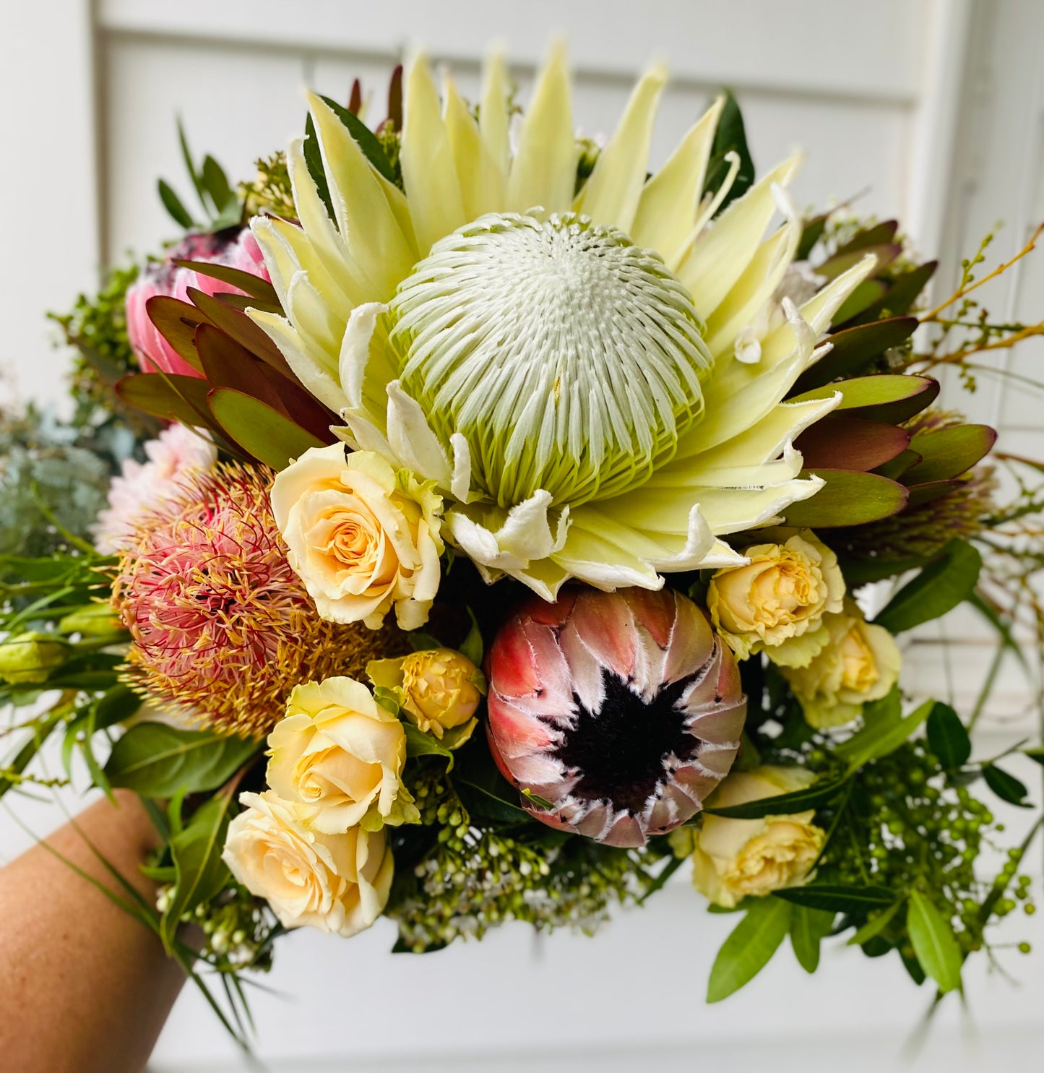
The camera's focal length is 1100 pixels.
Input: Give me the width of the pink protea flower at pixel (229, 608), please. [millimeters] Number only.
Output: 65
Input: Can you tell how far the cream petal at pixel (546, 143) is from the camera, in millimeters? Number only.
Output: 332
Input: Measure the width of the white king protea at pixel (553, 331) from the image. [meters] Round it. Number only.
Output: 0.17
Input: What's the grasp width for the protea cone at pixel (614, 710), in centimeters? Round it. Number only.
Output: 7
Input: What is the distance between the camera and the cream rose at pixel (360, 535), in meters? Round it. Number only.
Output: 0.27
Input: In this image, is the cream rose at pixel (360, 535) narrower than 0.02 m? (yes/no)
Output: No
